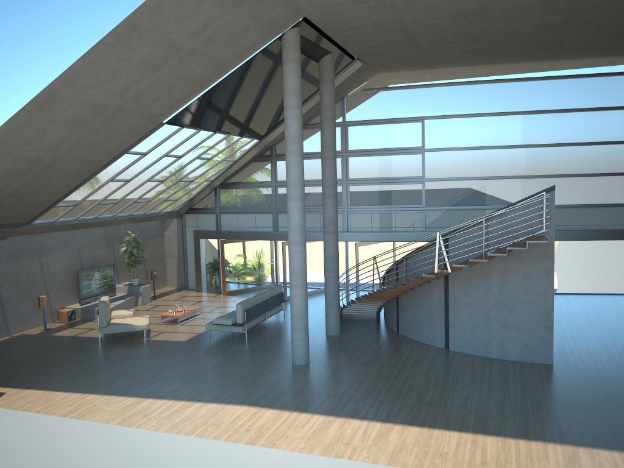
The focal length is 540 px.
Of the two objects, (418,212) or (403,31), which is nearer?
(403,31)

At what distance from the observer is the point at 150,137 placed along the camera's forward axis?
40.4 ft

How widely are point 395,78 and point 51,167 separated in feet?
35.1

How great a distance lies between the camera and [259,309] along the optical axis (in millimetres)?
14087

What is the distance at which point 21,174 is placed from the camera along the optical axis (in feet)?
35.9

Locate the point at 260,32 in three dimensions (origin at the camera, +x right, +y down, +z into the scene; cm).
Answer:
(-99, -388, 1040)

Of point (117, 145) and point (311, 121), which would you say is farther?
point (311, 121)

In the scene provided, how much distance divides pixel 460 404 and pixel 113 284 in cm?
1244

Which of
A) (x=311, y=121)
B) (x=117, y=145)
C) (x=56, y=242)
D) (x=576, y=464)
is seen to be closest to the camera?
(x=576, y=464)

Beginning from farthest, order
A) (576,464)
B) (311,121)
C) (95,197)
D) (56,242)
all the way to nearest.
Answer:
(311,121) → (56,242) → (95,197) → (576,464)

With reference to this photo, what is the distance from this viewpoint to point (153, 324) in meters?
15.2

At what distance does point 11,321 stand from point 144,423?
310 inches

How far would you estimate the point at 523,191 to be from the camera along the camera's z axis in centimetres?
1599

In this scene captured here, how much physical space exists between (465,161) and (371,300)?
573 centimetres

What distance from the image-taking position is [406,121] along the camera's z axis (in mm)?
16494

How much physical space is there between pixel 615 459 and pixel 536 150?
10.5m

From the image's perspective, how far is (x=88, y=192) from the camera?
44.5ft

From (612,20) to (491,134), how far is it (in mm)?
4819

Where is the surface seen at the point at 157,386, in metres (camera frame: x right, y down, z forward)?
(-2.97, 2.93, 10.37)

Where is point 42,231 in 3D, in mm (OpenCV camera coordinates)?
(-7120, -56, 14302)

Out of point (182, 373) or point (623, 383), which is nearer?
point (623, 383)

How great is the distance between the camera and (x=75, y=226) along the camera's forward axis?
602 inches

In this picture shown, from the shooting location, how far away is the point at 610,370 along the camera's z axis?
1055 cm
